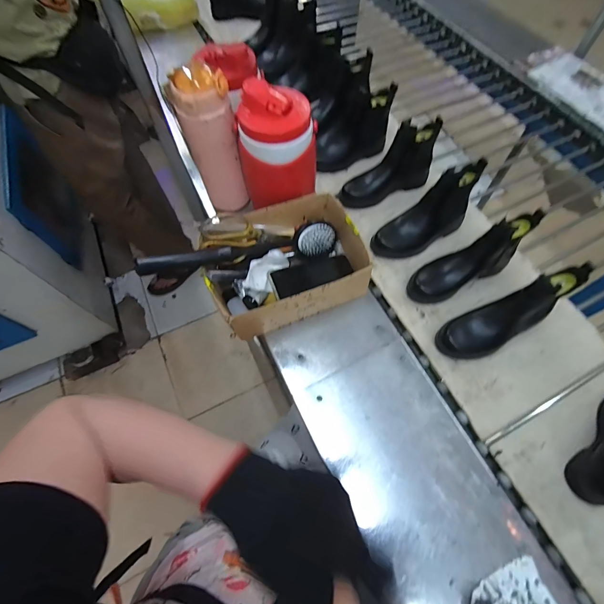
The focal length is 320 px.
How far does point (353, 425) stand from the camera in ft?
1.725

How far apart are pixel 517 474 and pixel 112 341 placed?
1364 mm

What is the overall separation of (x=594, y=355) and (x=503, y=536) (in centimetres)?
39.1

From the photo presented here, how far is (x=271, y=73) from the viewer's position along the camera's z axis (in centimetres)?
100.1

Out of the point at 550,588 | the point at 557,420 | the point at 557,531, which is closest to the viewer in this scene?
the point at 550,588

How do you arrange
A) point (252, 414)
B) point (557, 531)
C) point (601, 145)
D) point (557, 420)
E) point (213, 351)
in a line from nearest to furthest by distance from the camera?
point (557, 531)
point (557, 420)
point (601, 145)
point (252, 414)
point (213, 351)

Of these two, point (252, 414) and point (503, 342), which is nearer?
point (503, 342)

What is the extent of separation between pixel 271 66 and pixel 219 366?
1.067 m

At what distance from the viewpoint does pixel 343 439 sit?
1.708 feet

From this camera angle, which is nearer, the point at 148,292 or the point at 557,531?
the point at 557,531

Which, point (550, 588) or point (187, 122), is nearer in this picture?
point (550, 588)

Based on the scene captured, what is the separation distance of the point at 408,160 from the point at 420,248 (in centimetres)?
20.3

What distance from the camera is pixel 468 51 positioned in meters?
1.077

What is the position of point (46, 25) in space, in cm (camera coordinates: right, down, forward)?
(-55.8, -60.4, 74.6)

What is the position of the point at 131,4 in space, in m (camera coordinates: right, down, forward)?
(-0.522, -0.916, 1.037)

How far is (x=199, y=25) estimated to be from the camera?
1106 mm

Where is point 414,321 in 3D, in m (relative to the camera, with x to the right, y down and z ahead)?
(0.232, 0.042, 0.638)

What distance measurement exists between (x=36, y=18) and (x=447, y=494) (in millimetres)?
1229

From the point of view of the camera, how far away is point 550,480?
0.488 m

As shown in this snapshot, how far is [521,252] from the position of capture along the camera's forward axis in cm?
70.8

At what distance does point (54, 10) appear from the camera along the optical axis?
74.5 centimetres

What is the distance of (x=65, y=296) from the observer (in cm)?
105.5

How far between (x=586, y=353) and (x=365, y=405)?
0.453 m
